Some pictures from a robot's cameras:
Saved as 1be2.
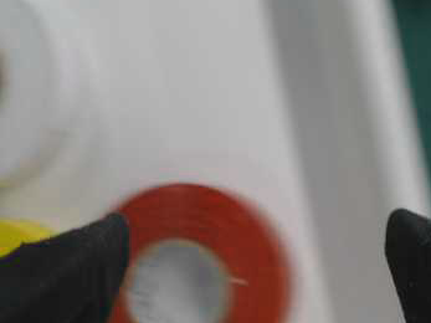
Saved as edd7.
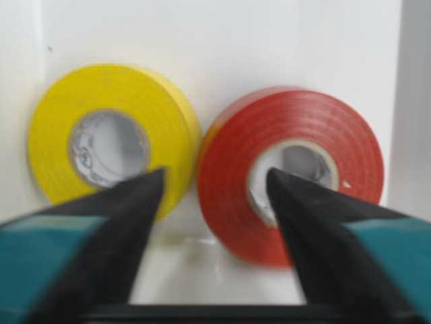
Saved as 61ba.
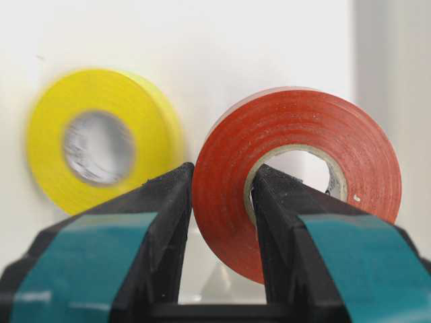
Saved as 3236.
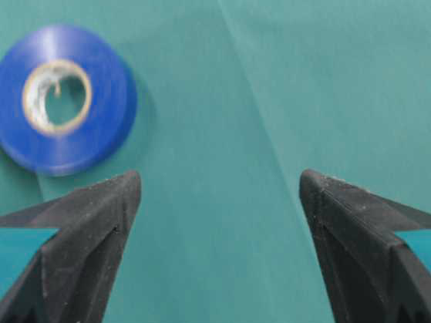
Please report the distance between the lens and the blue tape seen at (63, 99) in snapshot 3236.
26.9 cm
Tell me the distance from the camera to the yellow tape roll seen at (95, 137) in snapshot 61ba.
21.9 cm
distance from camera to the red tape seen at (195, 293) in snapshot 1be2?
27.6 cm
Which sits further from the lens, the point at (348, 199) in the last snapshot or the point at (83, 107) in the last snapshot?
The point at (83, 107) in the last snapshot
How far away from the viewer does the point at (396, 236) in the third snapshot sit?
8.2 cm
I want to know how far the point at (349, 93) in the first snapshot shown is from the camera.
25.1 cm
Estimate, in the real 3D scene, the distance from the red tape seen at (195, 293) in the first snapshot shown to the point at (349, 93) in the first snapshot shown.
8.8 cm
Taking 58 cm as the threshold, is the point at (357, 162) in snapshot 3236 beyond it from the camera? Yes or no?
No
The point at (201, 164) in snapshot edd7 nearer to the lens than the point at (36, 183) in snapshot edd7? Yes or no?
Yes
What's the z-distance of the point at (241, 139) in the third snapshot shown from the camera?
13.6 cm
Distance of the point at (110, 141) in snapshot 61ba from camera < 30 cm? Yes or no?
Yes
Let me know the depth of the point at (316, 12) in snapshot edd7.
17.9 cm
